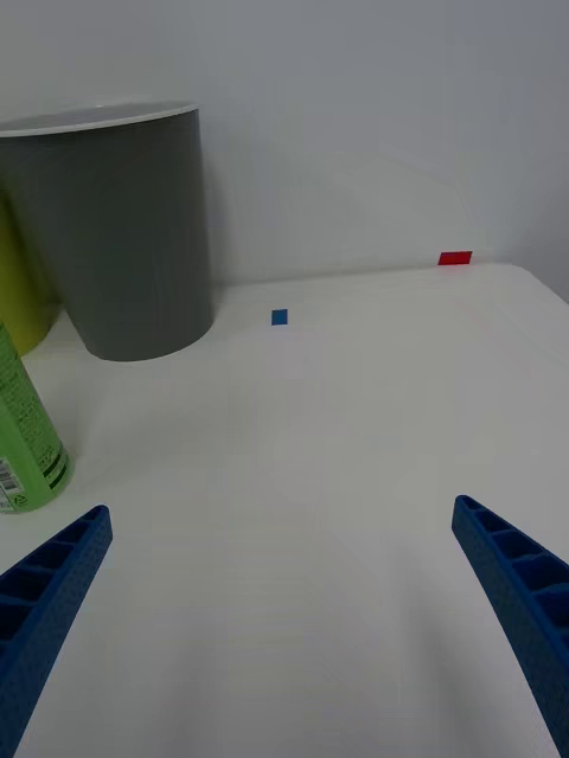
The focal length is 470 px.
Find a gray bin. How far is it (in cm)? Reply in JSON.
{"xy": [119, 217], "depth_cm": 40.6}
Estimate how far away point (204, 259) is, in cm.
50.5
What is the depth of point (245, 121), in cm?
53.0
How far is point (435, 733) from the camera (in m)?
0.216
